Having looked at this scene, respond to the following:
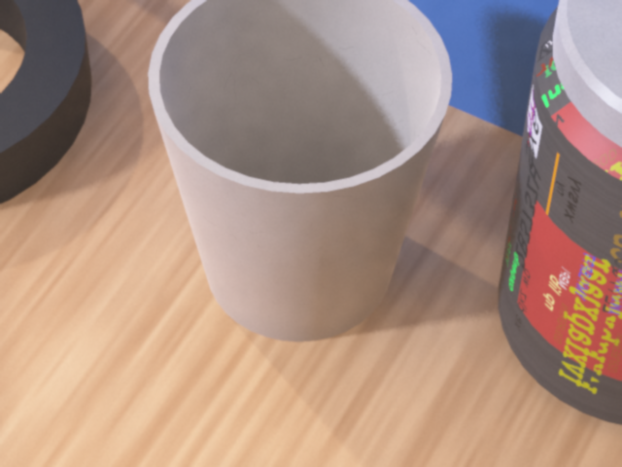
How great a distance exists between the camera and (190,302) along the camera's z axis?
1.795ft

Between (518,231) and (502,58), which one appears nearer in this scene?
(518,231)

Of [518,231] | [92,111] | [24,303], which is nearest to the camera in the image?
[518,231]

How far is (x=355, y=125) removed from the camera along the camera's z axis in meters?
0.542

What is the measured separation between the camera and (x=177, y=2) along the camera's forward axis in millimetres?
625

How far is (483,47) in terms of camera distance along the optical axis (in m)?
0.567

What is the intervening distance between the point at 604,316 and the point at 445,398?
6.8 centimetres

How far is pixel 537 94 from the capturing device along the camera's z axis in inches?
17.92

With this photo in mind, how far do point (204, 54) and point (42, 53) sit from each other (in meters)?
0.087

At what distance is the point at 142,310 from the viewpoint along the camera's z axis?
54.5cm

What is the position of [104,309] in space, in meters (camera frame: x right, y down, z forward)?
(-0.064, 0.024, 0.545)

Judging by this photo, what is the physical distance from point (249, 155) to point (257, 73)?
3.2 cm

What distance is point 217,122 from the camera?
20.96 inches

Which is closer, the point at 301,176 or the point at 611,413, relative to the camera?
the point at 611,413

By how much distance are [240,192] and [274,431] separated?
0.088m

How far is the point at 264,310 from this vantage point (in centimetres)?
52.3

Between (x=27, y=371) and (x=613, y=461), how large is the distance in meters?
0.177

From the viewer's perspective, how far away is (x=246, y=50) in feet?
1.716

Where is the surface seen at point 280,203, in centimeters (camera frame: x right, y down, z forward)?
(-0.8, -0.8, 46.5)

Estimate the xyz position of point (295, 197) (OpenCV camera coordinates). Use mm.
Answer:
(-4, -9, 462)

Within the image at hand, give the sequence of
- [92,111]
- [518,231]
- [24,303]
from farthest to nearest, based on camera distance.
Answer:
[92,111] > [24,303] > [518,231]

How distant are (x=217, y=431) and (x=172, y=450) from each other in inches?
0.57

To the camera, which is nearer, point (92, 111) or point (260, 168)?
point (260, 168)
